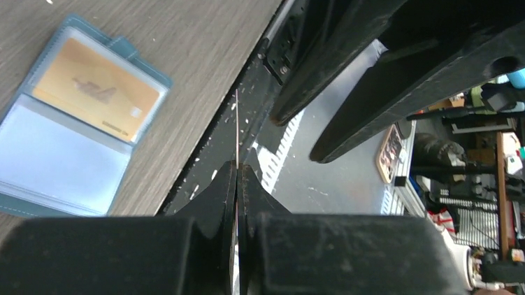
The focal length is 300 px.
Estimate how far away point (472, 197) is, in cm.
283.9
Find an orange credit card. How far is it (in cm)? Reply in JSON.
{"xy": [84, 85], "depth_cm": 24.4}
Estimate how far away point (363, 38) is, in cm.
11.3
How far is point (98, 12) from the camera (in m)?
0.279
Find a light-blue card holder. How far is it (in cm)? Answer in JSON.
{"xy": [45, 169], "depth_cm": 22.5}
